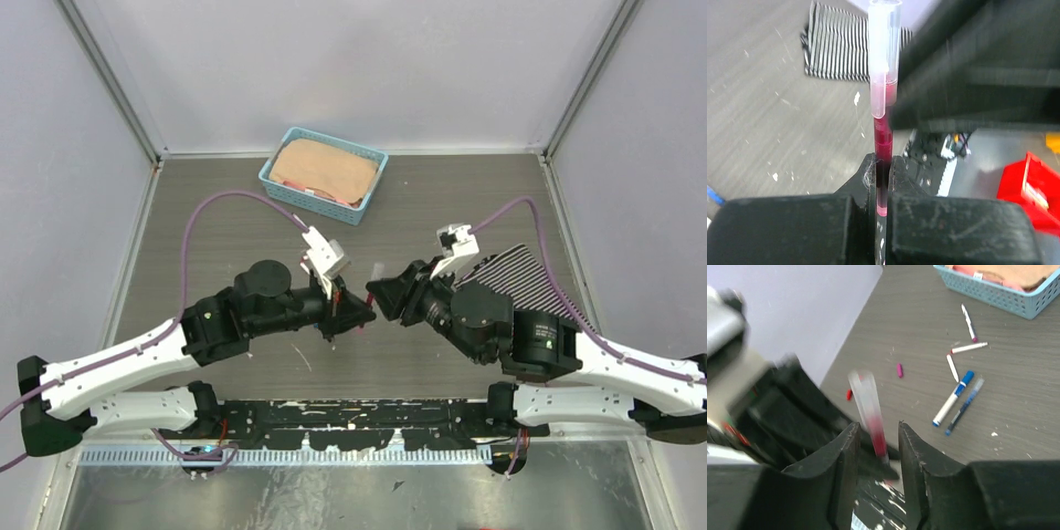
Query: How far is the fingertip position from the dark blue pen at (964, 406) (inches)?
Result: 13.9 in
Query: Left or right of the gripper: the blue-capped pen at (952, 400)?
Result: right
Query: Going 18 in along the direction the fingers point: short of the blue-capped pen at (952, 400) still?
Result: no
